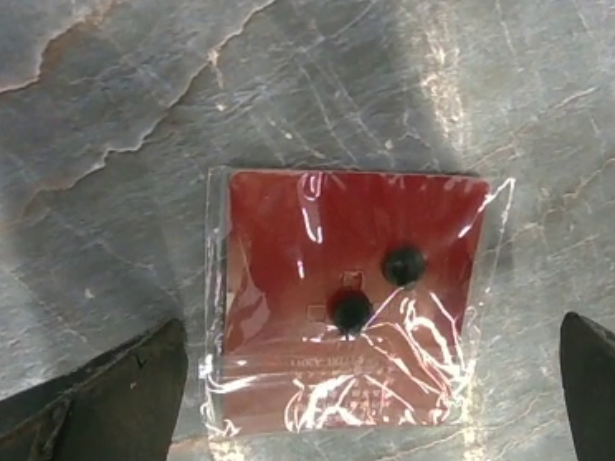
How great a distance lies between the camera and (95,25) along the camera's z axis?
12.7 cm

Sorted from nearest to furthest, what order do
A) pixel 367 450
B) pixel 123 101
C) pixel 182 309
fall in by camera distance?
pixel 123 101 < pixel 182 309 < pixel 367 450

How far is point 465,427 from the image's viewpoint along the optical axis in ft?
0.59

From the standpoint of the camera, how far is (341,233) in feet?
0.49

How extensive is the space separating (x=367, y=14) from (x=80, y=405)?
9.0 cm

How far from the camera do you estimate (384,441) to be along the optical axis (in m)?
0.18

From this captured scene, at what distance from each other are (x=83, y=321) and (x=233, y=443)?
0.05m

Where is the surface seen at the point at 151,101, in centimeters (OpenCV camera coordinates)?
(-3.1, -2.6, 13.4)

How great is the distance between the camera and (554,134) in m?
0.15

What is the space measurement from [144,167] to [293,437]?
0.08 m

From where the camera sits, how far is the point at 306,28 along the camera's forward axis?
13.1cm

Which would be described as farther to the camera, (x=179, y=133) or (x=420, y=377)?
(x=420, y=377)

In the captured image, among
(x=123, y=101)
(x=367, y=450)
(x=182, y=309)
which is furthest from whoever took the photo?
(x=367, y=450)

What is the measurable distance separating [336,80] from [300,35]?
0.01 meters

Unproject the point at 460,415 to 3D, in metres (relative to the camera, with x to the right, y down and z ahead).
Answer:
(0.043, 0.052, 0.177)

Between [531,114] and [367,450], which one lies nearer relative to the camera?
[531,114]

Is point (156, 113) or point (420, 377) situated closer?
point (156, 113)

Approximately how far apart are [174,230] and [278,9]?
2.03 inches

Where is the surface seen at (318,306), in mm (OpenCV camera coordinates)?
(3, 18, 156)

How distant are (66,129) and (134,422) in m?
0.06

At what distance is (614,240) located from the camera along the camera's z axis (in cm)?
16.1

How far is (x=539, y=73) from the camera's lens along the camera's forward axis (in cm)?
14.1

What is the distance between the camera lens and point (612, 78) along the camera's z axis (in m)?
0.14
